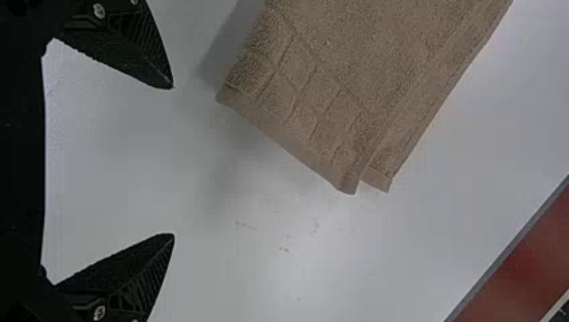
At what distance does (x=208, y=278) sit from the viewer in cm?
25.7

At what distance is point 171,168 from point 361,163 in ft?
0.511

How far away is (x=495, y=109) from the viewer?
0.294 metres

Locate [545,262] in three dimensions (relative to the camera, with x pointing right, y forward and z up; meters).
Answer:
(1.699, 1.915, -0.679)

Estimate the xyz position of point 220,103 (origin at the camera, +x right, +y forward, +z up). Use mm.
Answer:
(-50, 215, 41)

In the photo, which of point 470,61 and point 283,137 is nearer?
point 283,137

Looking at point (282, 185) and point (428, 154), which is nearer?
point (282, 185)

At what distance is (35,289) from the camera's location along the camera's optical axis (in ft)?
0.297

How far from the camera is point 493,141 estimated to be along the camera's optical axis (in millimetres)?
306

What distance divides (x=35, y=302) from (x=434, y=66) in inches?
11.44

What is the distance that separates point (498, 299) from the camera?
188.9 centimetres

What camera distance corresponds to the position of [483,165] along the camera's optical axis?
313mm

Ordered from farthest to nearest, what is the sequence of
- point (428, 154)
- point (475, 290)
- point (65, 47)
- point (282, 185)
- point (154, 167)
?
point (475, 290) > point (428, 154) > point (282, 185) > point (154, 167) > point (65, 47)

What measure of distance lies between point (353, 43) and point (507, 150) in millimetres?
226

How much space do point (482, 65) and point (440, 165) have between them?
10.2 cm

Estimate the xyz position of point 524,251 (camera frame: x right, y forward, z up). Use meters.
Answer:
(1.468, 1.803, -0.574)

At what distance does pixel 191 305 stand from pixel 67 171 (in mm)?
152

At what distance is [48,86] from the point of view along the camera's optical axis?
0.182 meters

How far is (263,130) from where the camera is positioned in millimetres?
224

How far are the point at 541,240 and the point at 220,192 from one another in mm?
2344

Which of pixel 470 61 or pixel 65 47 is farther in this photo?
pixel 470 61

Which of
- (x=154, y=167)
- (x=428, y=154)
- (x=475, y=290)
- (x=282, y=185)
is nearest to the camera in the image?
(x=154, y=167)

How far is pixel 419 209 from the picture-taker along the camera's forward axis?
1.001ft
